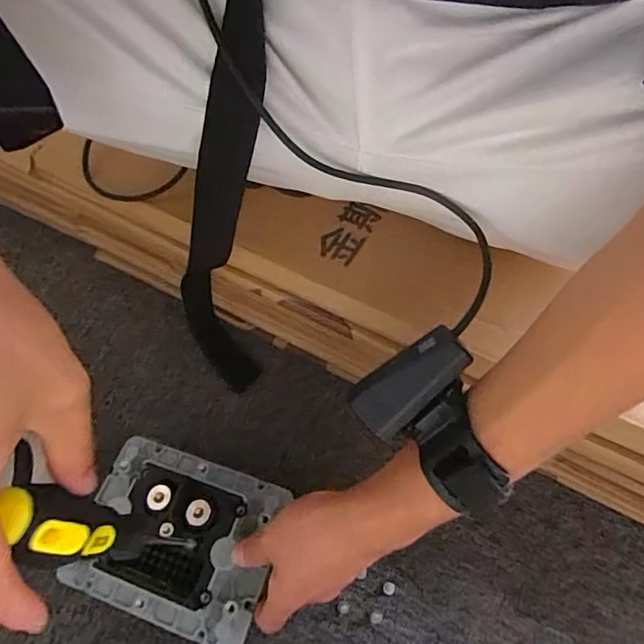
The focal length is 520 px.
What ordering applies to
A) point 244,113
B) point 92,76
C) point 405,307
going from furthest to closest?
point 405,307 → point 244,113 → point 92,76

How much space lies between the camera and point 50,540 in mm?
229

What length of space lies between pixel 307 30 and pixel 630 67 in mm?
167

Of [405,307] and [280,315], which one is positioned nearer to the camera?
[405,307]

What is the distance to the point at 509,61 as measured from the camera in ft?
0.866

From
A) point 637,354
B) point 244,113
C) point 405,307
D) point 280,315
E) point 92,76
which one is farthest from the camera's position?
point 280,315

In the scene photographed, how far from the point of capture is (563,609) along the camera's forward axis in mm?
408

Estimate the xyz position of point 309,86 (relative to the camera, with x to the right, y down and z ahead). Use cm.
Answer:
(-0.7, -13.9, 29.7)

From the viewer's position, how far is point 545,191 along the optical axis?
0.951 ft

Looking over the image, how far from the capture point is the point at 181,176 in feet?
1.527

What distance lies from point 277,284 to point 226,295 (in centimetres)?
9.5

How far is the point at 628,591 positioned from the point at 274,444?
0.311 m

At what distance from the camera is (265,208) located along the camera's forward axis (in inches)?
17.47

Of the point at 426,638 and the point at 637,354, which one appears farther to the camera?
the point at 426,638

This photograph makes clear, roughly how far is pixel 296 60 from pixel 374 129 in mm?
59

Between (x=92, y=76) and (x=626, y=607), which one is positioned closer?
(x=92, y=76)

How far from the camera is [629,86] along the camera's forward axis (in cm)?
23.2

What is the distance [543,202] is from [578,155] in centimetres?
3.5

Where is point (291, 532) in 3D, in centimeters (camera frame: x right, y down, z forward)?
(-1.8, 12.9, 33.0)

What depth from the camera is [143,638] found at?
1.407 ft

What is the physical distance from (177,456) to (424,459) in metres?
0.247

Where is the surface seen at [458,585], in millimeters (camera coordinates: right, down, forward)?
(109, 209, 423)

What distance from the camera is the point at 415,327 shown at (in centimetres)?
38.6
